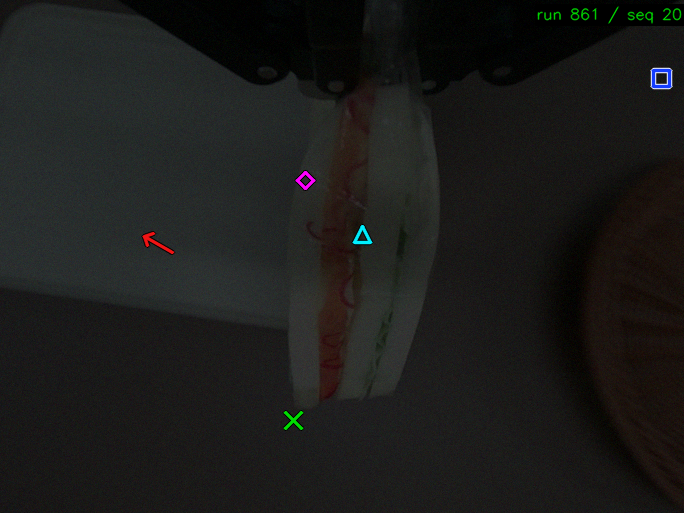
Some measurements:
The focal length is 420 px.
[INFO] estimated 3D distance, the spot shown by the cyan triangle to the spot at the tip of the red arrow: 11.2 in.
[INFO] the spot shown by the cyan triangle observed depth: 5.4 in.
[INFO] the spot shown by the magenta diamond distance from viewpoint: 5.3 in.
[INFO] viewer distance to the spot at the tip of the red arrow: 14.2 in.
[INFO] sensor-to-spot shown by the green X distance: 13.1 in.
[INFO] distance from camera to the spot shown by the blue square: 15.6 in.
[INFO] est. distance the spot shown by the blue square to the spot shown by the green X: 18.3 in.
